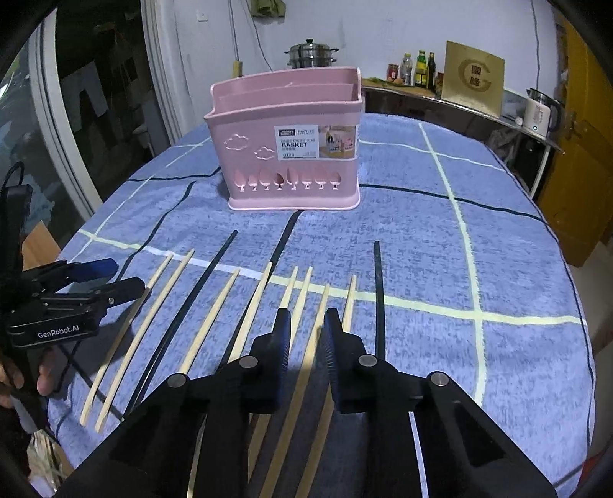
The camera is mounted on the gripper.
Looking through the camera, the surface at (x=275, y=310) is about 16.2 cm away.
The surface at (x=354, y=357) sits 8.3 cm from the camera.
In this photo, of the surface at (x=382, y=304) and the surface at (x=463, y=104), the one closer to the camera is the surface at (x=382, y=304).
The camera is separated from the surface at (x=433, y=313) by 14.6 cm.
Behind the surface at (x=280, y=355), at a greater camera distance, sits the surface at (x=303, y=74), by 12.6 cm.
